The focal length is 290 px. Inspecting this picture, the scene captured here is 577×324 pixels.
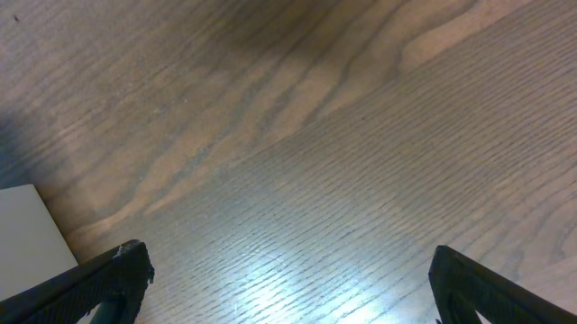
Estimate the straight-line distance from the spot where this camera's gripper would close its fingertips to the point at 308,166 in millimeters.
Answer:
128

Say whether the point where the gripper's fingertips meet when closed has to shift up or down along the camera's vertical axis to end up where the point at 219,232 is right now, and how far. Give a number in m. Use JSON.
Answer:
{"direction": "down", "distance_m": 0.021}

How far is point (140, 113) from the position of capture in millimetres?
220

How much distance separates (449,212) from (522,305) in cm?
17.3

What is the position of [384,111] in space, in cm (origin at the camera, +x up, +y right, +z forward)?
(3.6, 7.1, 21.1)

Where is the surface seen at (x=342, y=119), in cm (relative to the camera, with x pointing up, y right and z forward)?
(3.0, 4.1, 21.3)

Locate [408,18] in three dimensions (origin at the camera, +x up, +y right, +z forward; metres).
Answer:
(0.100, 0.087, 0.204)

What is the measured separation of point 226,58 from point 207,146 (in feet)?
0.215

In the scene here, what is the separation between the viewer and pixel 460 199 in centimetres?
21.6

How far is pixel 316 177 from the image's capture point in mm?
219

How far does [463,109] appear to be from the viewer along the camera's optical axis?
20.9cm

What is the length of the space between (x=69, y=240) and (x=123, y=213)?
51 millimetres

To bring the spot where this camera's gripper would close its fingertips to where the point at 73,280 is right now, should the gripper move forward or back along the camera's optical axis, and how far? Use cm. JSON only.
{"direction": "back", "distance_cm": 2.5}

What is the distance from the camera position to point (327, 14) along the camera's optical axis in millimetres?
206

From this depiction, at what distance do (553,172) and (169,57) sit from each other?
0.292 meters

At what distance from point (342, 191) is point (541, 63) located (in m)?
0.165

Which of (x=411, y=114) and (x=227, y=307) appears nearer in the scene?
(x=411, y=114)

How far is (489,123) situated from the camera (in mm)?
209

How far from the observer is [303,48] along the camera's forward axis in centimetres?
20.9

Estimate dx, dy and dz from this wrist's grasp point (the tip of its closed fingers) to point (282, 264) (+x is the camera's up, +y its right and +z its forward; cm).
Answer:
(-4.5, -0.2, 13.2)

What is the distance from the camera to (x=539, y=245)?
0.709 ft

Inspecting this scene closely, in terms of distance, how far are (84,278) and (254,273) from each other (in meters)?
0.170

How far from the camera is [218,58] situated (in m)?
0.213
